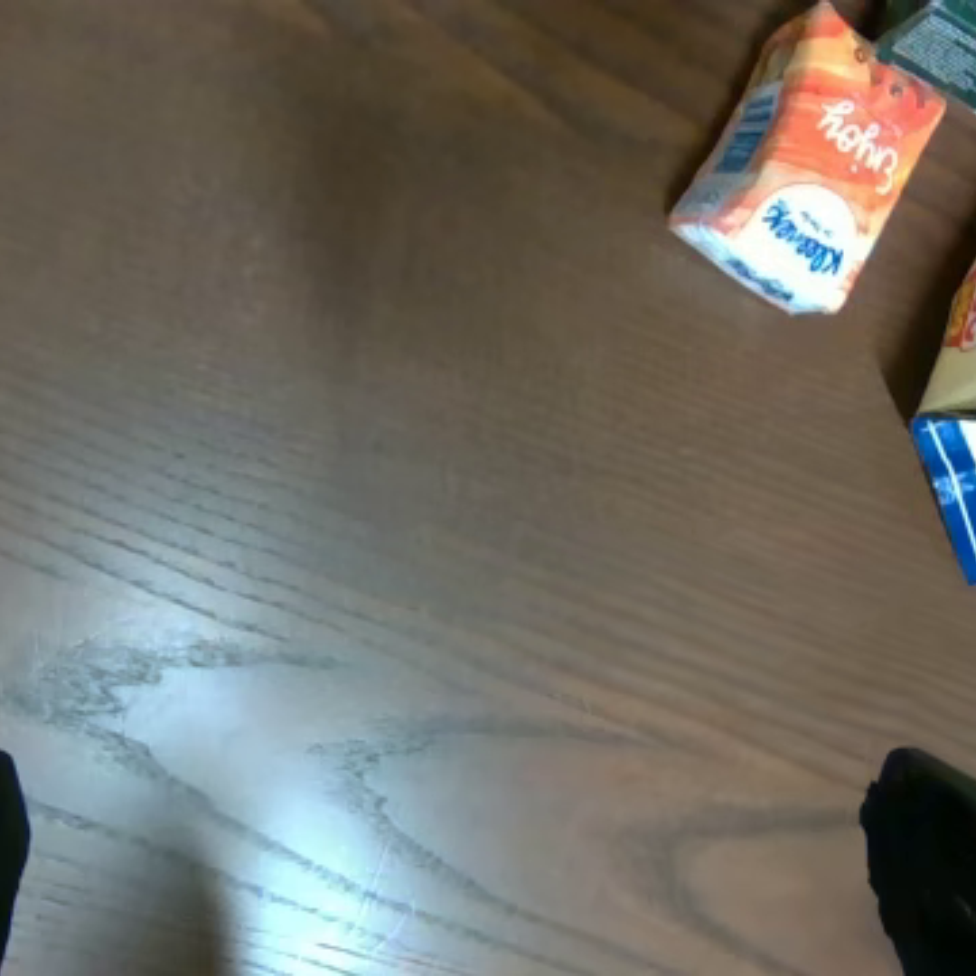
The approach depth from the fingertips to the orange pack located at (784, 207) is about 186 mm.
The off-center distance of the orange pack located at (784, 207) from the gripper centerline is 98 mm to the right.
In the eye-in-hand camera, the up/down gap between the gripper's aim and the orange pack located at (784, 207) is 35 mm up.
